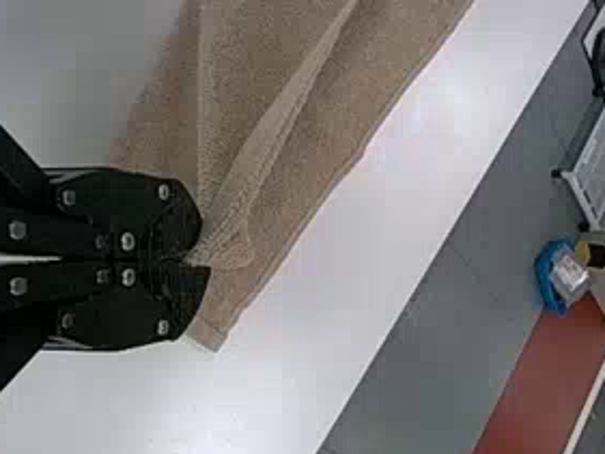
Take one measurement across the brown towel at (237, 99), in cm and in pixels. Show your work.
True span: about 15.4 cm
Edge pixels: (165, 47), (341, 175)
Apparent span = sqrt((341 - 165)^2 + (175 - 47)^2) = 218 px
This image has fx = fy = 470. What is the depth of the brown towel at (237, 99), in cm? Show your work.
Depth = focal length * true span / apparent span = 470 * 15.4 / 218 = 33.2 cm
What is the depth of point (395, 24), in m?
0.399
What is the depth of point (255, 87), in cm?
32.0
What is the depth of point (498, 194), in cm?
186.3
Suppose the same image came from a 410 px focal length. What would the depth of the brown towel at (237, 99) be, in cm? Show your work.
Depth = focal length * true span / apparent span = 410 * 15.4 / 218 = 29.0 cm
